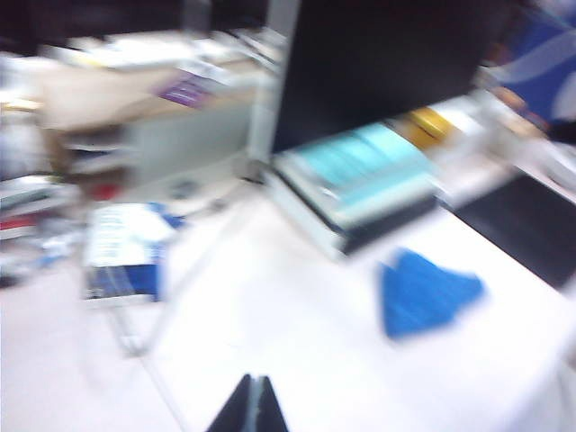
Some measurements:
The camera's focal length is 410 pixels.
Of the two, the spot at 229,407 and the rag @ 423,292, which is closest to the camera? Answer in a sentence.
The spot at 229,407 and the rag @ 423,292 differ in depth, and the closer of them is the spot at 229,407.
Of the two, the spot at 403,350 and the spot at 429,217, which is closest to the camera? Answer in a sentence.
The spot at 403,350 and the spot at 429,217 differ in depth, and the closer of them is the spot at 403,350.
Of the two, the spot at 380,194 and the spot at 41,205, which is closest to the camera? Answer in a sentence.
The spot at 380,194 and the spot at 41,205 differ in depth, and the closer of them is the spot at 41,205.
how far away is the spot at 201,23 from the camera in this shot
Answer in a sentence.
The spot at 201,23 lies at roughly 29.0 inches from the camera.
